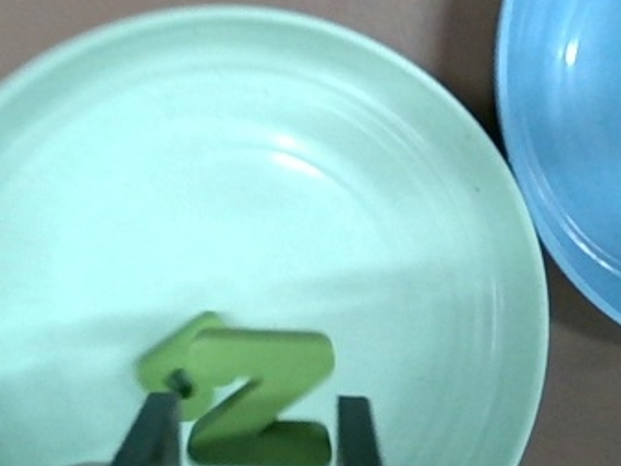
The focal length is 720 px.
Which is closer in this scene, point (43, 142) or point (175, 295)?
point (43, 142)

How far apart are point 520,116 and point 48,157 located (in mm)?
148

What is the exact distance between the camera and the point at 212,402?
215 mm

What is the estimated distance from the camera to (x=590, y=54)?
0.249 metres

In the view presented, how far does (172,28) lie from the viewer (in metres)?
0.194

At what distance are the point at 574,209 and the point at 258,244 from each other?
10.9cm

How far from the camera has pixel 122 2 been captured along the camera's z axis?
8.75 inches

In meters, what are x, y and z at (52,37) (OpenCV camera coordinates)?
(-0.081, -0.061, 0.219)

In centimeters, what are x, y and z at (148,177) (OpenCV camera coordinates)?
(-5.1, -1.7, 22.1)

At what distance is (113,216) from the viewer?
0.221 meters

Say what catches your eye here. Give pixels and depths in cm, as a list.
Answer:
- green letter [251,404]: 15.5 cm

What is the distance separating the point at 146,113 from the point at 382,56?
73mm

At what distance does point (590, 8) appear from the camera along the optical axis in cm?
24.6

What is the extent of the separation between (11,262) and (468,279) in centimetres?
14.5

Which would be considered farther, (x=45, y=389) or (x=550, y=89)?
(x=550, y=89)

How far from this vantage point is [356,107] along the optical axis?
8.81 inches

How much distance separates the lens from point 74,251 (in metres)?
0.219

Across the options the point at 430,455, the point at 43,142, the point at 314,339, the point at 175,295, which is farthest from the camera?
the point at 430,455
